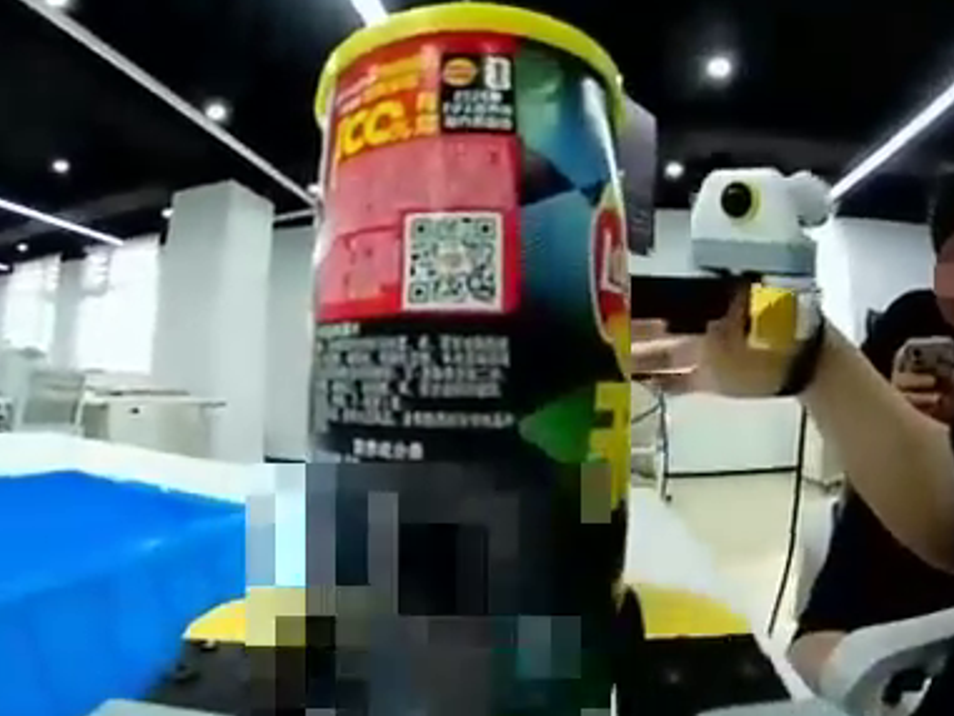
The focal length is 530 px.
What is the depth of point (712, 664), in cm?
6.8
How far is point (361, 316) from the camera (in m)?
0.085
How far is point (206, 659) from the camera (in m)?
0.070
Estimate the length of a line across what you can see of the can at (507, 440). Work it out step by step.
Actual size ≈ 5.5 cm
Endpoints: (311, 440), (627, 440)
Size in the image = 627 - 311 = 316 px
